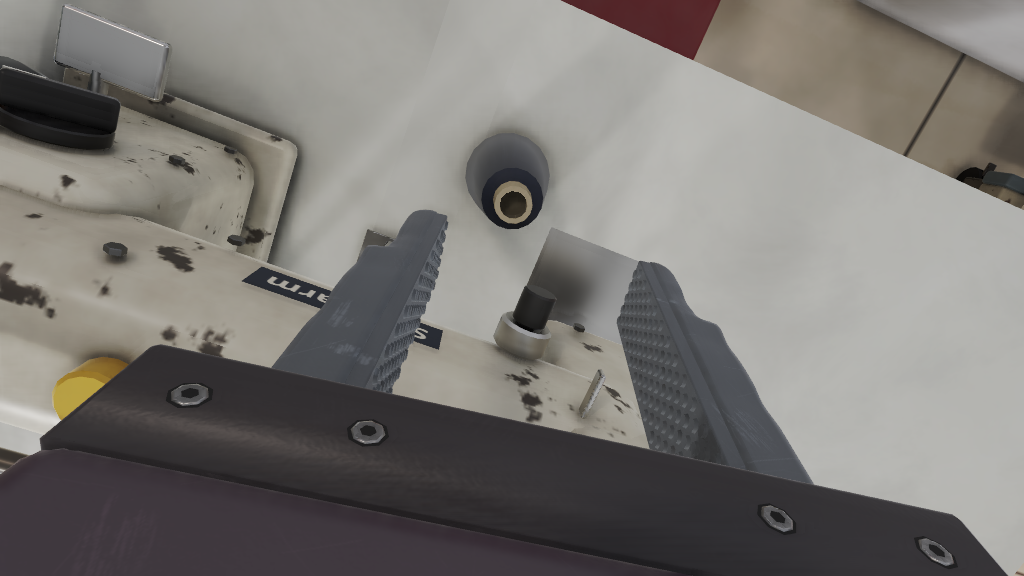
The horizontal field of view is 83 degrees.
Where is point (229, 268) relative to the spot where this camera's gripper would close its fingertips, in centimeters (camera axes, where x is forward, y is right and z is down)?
(7.2, -13.3, -0.3)

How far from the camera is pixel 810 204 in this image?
1.485 ft

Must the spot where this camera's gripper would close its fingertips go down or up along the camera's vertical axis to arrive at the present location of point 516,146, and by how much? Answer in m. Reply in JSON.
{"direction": "up", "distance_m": 0.087}

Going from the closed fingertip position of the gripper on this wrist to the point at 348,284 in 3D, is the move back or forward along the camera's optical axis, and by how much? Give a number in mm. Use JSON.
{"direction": "back", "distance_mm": 64}

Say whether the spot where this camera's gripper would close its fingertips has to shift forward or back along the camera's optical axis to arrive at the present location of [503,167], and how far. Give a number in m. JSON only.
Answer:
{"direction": "forward", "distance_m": 0.139}

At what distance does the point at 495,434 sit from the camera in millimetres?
73

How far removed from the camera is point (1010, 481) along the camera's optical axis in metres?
0.539

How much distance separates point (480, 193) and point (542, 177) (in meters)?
0.043

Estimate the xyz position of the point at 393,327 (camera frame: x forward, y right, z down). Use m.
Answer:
(0.112, -0.023, 0.008)

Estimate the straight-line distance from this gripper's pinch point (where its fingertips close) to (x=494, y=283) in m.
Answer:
0.279

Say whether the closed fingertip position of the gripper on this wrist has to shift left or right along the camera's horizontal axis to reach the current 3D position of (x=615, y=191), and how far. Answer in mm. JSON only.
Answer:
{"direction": "right", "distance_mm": 72}

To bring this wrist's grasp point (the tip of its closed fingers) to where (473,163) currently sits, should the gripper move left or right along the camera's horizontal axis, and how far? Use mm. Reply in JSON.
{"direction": "left", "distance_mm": 34}

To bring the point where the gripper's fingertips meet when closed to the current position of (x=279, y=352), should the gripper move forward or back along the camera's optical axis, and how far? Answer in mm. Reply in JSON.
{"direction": "forward", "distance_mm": 46}

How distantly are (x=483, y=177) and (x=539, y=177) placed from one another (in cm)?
3.3

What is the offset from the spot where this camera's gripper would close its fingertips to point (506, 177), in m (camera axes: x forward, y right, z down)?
(0.133, -0.010, -0.056)

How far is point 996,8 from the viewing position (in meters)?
0.896

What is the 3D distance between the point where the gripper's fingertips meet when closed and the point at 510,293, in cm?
28.2

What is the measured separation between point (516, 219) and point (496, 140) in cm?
11.1

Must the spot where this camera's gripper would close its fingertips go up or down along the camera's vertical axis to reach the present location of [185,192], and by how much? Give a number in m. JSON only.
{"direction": "up", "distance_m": 0.048}

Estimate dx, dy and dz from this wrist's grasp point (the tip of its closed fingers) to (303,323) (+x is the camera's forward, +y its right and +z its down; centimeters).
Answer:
(5.7, -9.5, 2.0)
